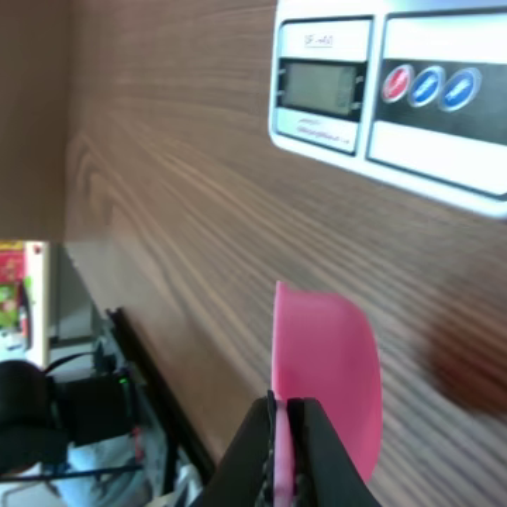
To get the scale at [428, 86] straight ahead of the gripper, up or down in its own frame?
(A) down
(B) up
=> B
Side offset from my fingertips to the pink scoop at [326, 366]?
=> 11 mm right.
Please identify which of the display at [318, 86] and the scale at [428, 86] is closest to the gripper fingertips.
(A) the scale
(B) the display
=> A
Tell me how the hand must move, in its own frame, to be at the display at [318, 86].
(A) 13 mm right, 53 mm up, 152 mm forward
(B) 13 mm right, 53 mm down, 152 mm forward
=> A
